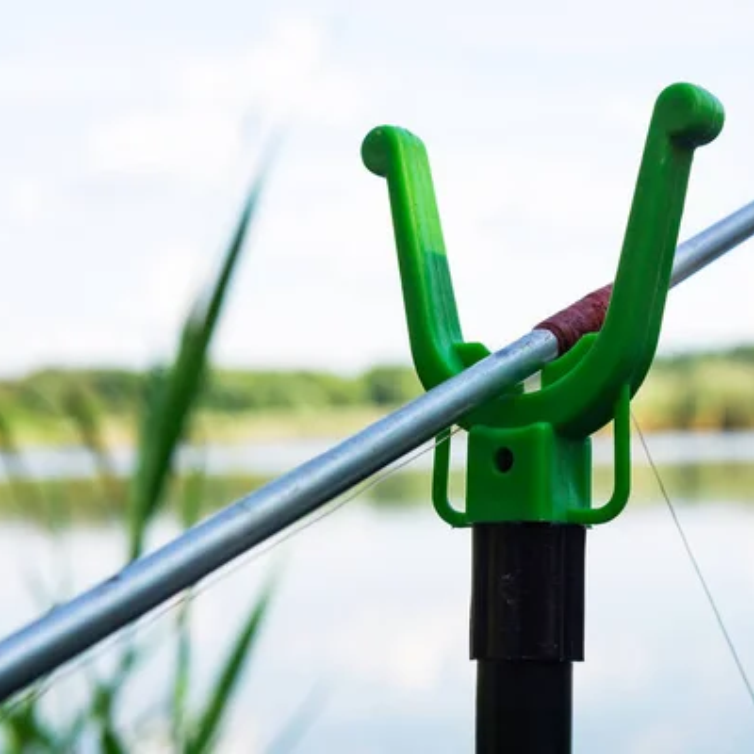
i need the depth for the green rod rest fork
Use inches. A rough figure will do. 17 inches
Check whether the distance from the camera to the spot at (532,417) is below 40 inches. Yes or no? Yes
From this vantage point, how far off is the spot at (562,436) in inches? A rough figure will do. 17 inches
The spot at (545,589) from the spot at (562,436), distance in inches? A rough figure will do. 1 inch
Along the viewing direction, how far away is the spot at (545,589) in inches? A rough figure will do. 17 inches
